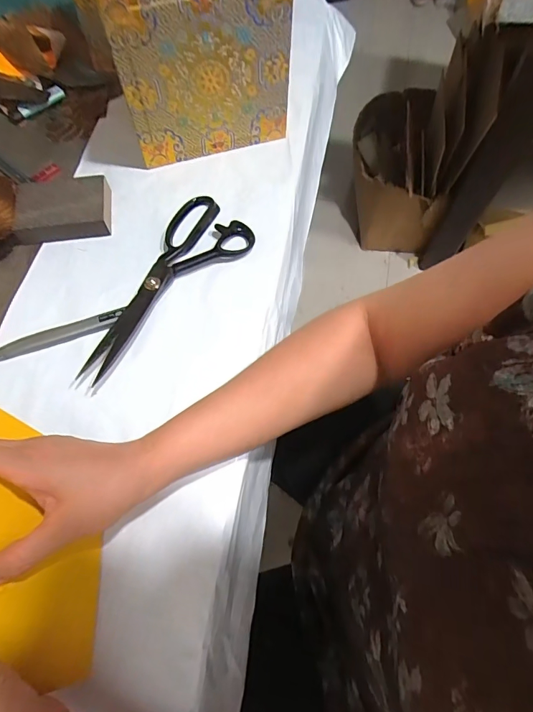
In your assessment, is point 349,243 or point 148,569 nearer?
point 148,569

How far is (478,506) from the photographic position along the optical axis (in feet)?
0.665

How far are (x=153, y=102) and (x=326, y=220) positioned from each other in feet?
3.292

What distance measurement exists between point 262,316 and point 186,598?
0.265m

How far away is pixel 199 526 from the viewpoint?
1.120 ft

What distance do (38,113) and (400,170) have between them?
1.088m

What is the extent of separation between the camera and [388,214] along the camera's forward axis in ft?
3.981

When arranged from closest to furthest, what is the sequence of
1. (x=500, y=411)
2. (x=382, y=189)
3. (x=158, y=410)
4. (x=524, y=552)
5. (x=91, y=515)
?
1. (x=524, y=552)
2. (x=500, y=411)
3. (x=91, y=515)
4. (x=158, y=410)
5. (x=382, y=189)

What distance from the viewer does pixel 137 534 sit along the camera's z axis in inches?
13.07

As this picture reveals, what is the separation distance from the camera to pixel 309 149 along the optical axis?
579mm

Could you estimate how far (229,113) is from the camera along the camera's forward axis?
1.573ft

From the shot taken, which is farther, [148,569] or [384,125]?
[384,125]

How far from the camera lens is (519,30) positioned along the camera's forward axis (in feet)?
2.179

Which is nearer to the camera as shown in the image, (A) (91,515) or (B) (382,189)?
(A) (91,515)

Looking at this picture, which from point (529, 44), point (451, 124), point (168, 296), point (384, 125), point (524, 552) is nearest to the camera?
point (524, 552)

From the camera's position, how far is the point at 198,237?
18.16 inches

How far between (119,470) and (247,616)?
0.638 feet

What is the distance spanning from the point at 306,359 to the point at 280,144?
0.341 metres

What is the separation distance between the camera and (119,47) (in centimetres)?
38.5

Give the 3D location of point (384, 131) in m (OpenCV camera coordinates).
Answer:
(0.360, -0.688, 1.256)

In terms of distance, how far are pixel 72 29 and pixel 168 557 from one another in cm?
75.2

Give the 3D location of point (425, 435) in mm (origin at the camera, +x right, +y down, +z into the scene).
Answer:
(95, 47, 247)

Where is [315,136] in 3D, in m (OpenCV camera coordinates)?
(0.072, -0.324, 0.604)
